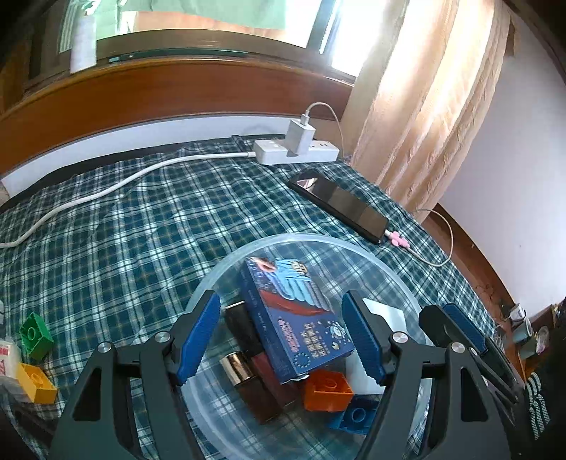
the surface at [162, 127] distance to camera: 0.314 m
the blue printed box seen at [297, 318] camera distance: 0.143 m
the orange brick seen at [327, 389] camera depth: 0.120 m
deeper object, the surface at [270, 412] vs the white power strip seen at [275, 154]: The white power strip seen at [275, 154]
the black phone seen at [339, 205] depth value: 0.311 m
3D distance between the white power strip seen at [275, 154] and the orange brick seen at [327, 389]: 0.337 m
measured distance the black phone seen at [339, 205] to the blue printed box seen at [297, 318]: 0.211 m
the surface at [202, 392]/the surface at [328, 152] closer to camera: The surface at [202, 392]
